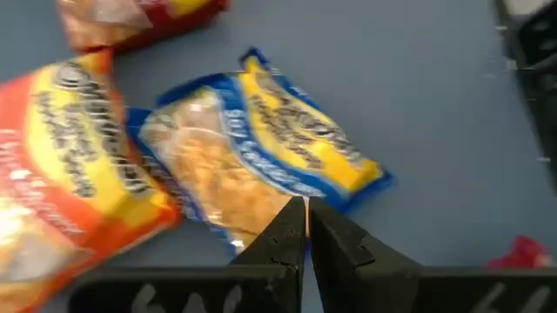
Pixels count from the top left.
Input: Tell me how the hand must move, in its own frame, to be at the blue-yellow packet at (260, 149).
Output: Left 2.3 cm, up 0.3 cm and forward 6.6 cm.
